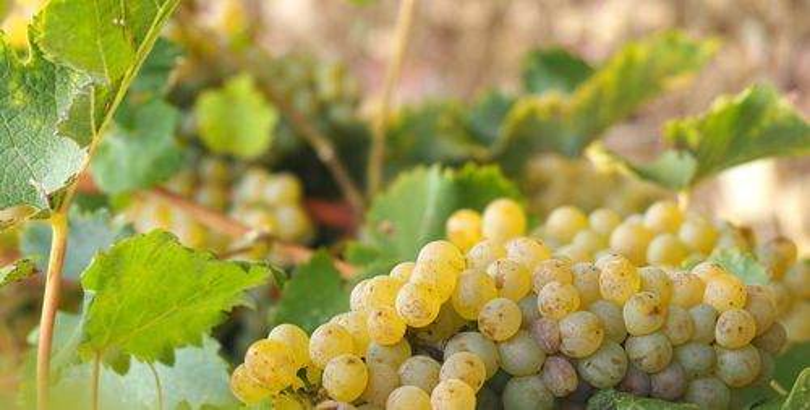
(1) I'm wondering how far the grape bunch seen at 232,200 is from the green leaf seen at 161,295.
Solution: 0.338 m.
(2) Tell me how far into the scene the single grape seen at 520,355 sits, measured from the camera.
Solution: 0.379 m.
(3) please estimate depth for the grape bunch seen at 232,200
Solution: 0.743 m.
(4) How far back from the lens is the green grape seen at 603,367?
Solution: 0.380 m.
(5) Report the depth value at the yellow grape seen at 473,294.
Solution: 0.387 m.
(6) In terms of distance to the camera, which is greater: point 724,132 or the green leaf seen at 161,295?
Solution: Point 724,132.
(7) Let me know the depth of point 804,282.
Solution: 0.492 m.
